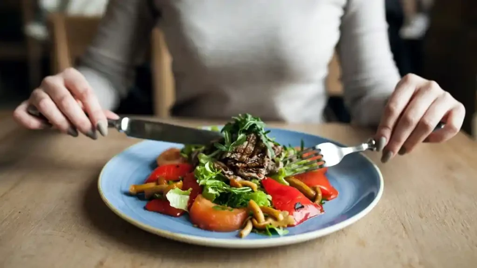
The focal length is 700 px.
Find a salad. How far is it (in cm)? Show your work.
Position in the image: (238, 183)
Endpoints: (132, 185), (337, 191)
Size in the image = √((337 - 132)² + (191 - 185)²) = 205 px
Real size ≈ 19.0 cm
Depth = focal length · real size / size in the image = 700 · 19.0 / 205 = 64.9 cm
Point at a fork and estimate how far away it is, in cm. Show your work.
Position in the image: (330, 155)
Endpoints: (288, 164), (442, 126)
Size in the image = √((442 - 288)² + (164 - 126)²) = 159 px
Real size ≈ 15.8 cm
Depth = focal length · real size / size in the image = 700 · 15.8 / 159 = 69.6 cm
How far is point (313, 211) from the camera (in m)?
0.62
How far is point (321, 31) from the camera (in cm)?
92.1
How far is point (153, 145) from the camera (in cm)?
76.9
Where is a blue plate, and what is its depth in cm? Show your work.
Position in the image: (334, 218)
Endpoints: (101, 195), (380, 197)
Size in the image = √((380 - 101)² + (197 - 195)²) = 279 px
Real size ≈ 25.6 cm
Depth = focal length · real size / size in the image = 700 · 25.6 / 279 = 64.2 cm
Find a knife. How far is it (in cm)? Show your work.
Position in the image: (153, 130)
Endpoints: (27, 110), (222, 137)
Size in the image = √((222 - 27)² + (137 - 110)²) = 197 px
Real size ≈ 20.6 cm
Depth = focal length · real size / size in the image = 700 · 20.6 / 197 = 73.2 cm
